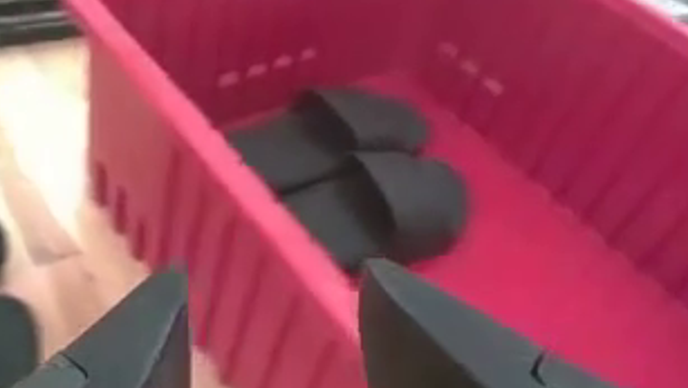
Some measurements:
The photo places the surface at (491, 171) at a depth of 768 mm.
The distance separating the surface at (648, 263) and the surface at (81, 294) is roughly 499 mm.
In this photo, of the surface at (456, 384) and the surface at (81, 294), the more distant one is the surface at (81, 294).
Relative to the camera, the surface at (328, 131) sits at a depth of 681 mm.
Measured from the camera, the farther of the surface at (23, 324) and the surface at (648, 263) is the surface at (648, 263).
The depth at the surface at (142, 285) is 91 mm.
The distance from the surface at (142, 285) to the surface at (328, 131) is 594 mm.
